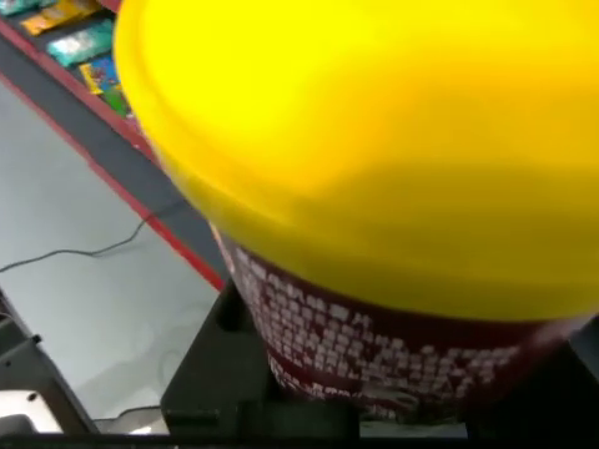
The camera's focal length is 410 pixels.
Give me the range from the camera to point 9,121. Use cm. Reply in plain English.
Point 9,121 sits 188.0 centimeters from the camera.

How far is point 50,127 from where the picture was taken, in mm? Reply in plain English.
Point 50,127 sits 1835 millimeters from the camera.

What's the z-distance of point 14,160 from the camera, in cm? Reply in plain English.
Looking through the camera, point 14,160 is about 174.7 centimeters away.

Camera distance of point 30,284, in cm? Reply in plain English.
From the viewpoint of this photo, point 30,284 is 141.7 centimeters away.

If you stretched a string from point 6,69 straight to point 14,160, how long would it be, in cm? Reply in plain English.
The estimated distance from point 14,160 to point 6,69 is 50.6 centimeters.

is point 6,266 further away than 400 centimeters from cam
no

